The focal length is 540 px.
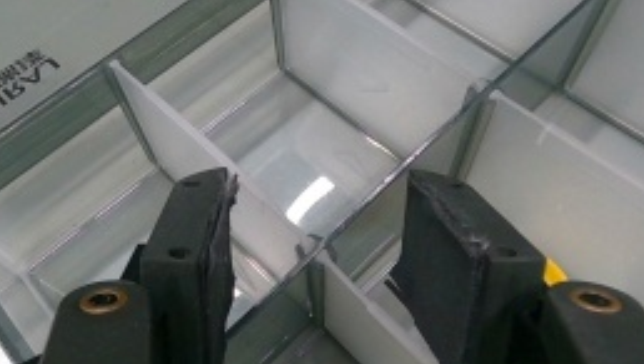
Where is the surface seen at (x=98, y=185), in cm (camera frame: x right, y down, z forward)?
(-6.2, 0.1, 14.7)

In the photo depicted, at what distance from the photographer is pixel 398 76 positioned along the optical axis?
0.128 m

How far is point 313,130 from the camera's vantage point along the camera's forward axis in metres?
0.156

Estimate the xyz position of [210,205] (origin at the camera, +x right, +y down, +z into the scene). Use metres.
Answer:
(-0.016, 0.003, 0.077)

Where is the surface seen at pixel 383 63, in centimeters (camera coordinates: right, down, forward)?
(1.4, -2.7, 12.9)

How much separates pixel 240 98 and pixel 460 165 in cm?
6.8

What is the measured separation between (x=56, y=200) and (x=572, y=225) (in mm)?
129

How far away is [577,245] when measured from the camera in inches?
4.73

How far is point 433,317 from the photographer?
0.260 feet

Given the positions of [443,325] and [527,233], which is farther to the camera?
[527,233]

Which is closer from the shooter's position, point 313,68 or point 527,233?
point 527,233

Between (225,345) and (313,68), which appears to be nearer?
(225,345)

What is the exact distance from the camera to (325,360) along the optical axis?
12.2cm

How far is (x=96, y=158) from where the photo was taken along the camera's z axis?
15.2cm

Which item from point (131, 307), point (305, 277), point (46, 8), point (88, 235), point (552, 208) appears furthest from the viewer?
point (46, 8)

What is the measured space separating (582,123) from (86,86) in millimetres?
129

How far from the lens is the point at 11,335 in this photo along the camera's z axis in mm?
84

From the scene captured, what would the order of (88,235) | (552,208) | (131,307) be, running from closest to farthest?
(131,307) → (552,208) → (88,235)

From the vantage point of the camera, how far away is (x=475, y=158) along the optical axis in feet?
0.414

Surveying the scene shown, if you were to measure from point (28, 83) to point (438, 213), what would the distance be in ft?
0.415

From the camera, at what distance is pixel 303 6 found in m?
0.137

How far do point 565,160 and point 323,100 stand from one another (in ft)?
0.243

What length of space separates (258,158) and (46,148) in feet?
0.183
